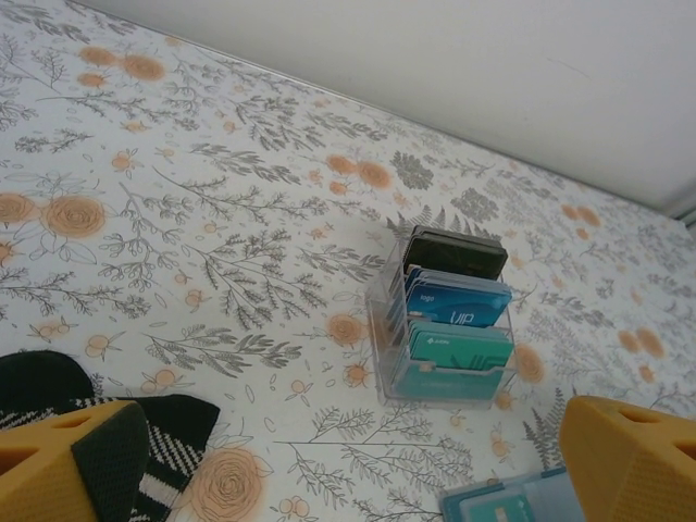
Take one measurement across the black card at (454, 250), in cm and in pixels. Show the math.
Real size ≈ 3.3 cm
Endpoints: (453, 273), (456, 233)
Apparent size = √((456 − 453)² + (273 − 233)²) = 40 px
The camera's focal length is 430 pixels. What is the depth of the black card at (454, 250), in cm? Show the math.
Distance from the camera = focal length × real size ÷ apparent size = 430 × 3.3 ÷ 40 = 35.5 cm
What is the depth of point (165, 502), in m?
0.23
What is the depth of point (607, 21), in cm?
54.2
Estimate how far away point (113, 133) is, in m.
0.37
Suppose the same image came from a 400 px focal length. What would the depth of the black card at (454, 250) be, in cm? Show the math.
Distance from the camera = focal length × real size ÷ apparent size = 400 × 3.3 ÷ 40 = 33.0 cm
